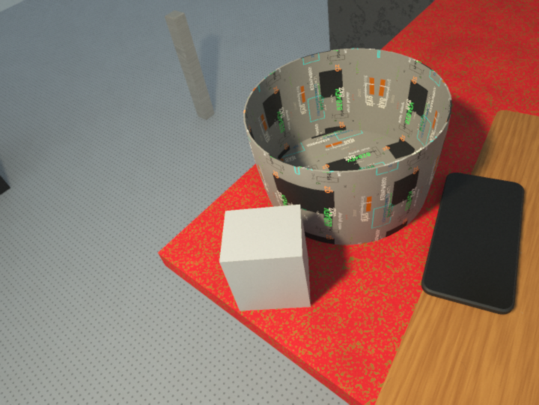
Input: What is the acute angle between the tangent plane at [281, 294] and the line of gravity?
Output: 0°
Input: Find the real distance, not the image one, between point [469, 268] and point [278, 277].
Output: 18.0 centimeters
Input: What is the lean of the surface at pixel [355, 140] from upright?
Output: 90°
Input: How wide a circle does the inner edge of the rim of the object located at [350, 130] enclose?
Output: 19.6 centimeters
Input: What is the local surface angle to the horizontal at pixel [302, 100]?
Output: 86°
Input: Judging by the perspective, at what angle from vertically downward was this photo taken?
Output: 43°
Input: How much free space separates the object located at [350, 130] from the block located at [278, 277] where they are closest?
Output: 1.5 centimeters
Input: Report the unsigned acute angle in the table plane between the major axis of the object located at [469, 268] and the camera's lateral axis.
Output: 66°
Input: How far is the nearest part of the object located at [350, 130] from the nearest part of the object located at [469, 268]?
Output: 1.4 centimeters
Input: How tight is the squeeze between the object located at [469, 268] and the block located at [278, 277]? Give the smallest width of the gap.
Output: 10.3 centimeters
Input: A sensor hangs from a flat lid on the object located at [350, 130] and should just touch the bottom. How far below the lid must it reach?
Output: 10.8 centimeters
